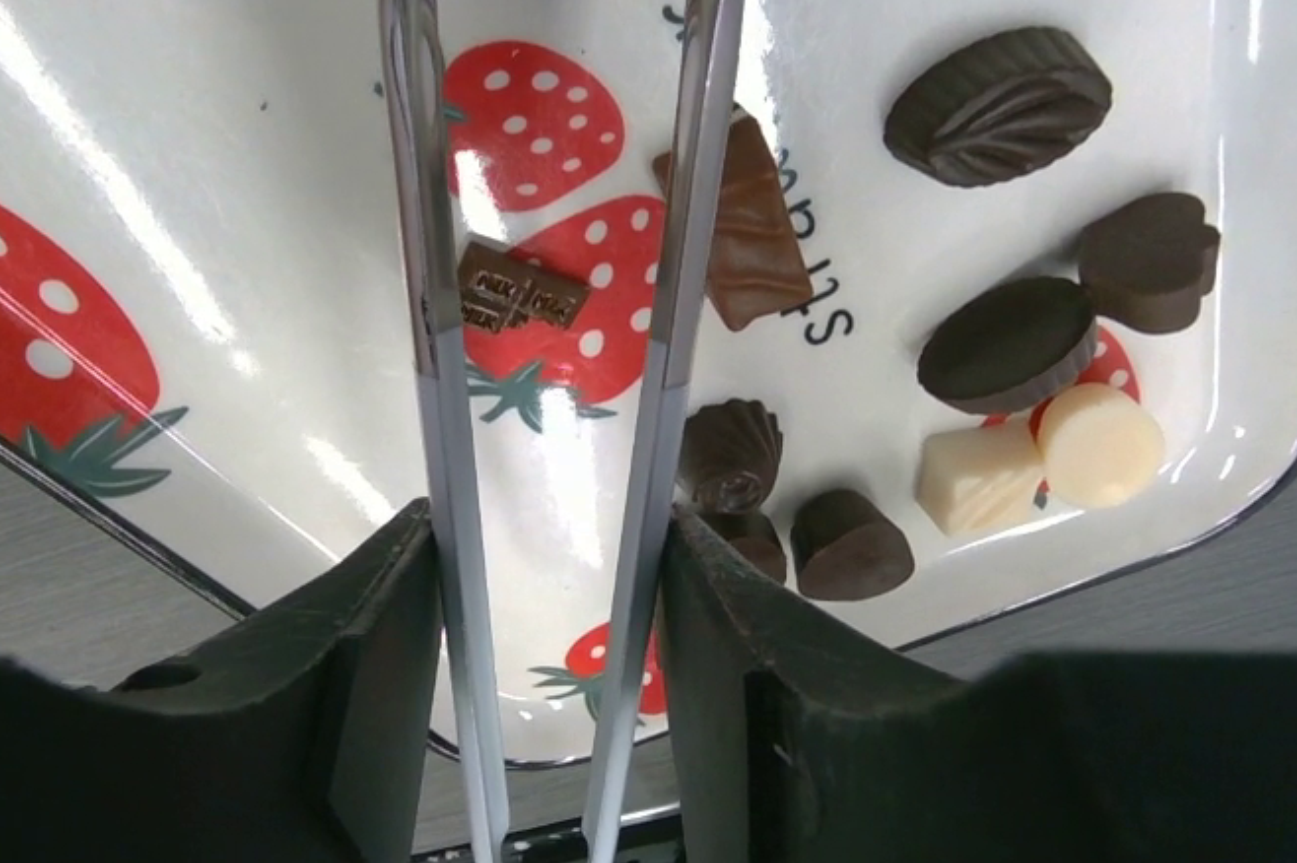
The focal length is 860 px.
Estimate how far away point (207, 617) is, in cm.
24.5
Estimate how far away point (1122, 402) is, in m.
0.20
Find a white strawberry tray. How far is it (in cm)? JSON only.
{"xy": [66, 176], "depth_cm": 15.0}
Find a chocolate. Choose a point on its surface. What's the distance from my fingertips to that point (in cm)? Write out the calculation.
Where the fingertips would meet: at (545, 516), depth ~ 14.9 cm
Chocolate: at (1006, 105), depth ~ 14.4 cm
Forward = object depth - fingertip depth = 14.4 - 14.9 = -0.5 cm
Right of the fingertips ~ 7.9 cm
Down from the fingertips ~ -7.1 cm
Total distance = sqrt(forward**2 + right**2 + down**2) = sqrt((-0.5)**2 + 7.9**2 + (-7.1)**2) = 10.6 cm
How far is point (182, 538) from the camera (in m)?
0.20
